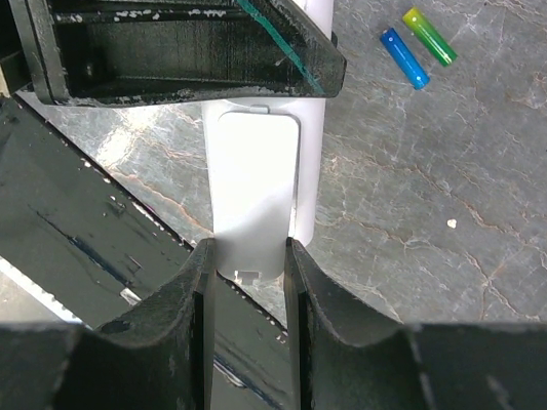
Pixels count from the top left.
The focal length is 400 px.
Not the pixel distance, the real one: how far is the surface at column 311, row 219 from the surface at column 239, row 402? Tell me briefly.
=> About 10.3 inches.
Not the pixel distance, the real one: how far is the surface at column 303, row 113 from the surface at column 401, row 119? Tell me briefly.
=> About 6.6 inches.
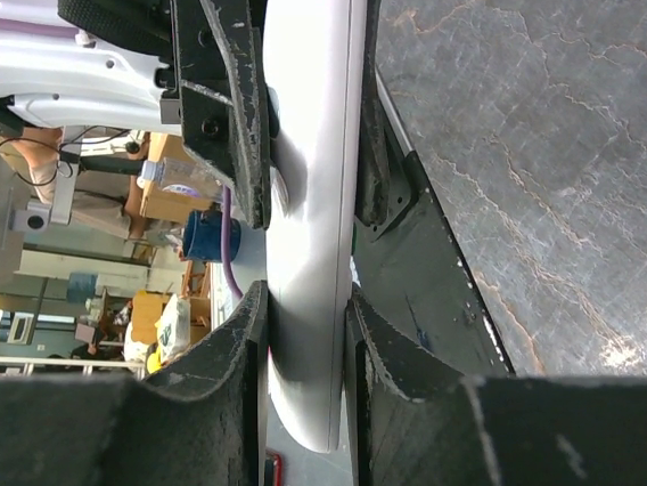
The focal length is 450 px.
Not the pixel distance, the real one: how far is the surface at column 319, row 391 from the surface at column 420, row 145? Tell me briefly.
=> About 12.1 inches.
Not the pixel distance, the real one: how far is the surface at column 64, row 345 from the surface at column 491, row 351? Tell me briefly.
=> About 195.6 inches.
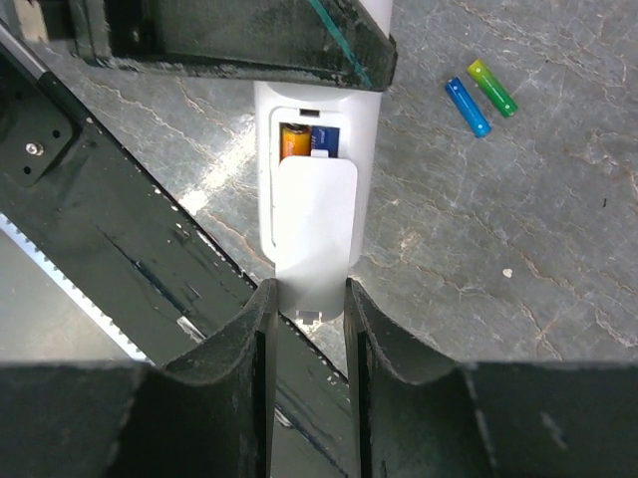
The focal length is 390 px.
Not the pixel distance, the real one: how far is the surface at column 334, row 284 from the surface at column 261, row 375? Tell me briefly.
=> About 2.7 inches.
Not the pixel distance, the real one: how far is the surface at column 163, row 82 from the surface at column 261, row 335? Tell me briefly.
=> About 10.3 inches.
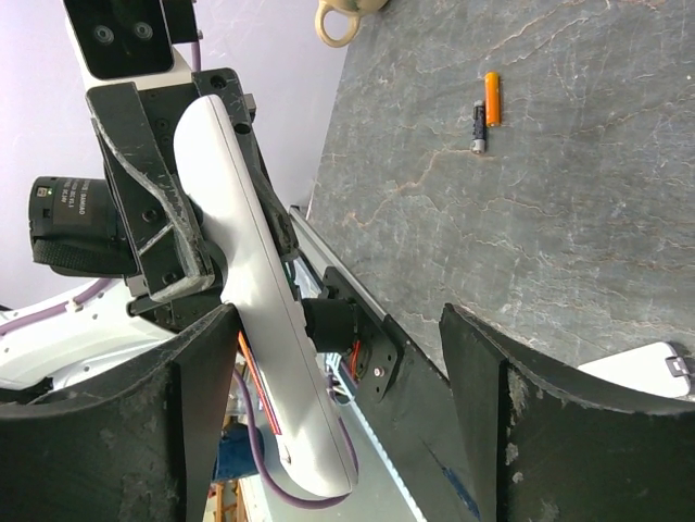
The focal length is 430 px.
Not the pixel distance, the real one: how far is the surface at column 111, row 425 from the surface at column 548, row 46? Tell me briefly.
=> About 13.6 inches.
Not the pixel distance, the real one: how far is the surface at column 191, row 310 from the surface at column 333, row 296? Tell me briefly.
=> About 9.7 inches.
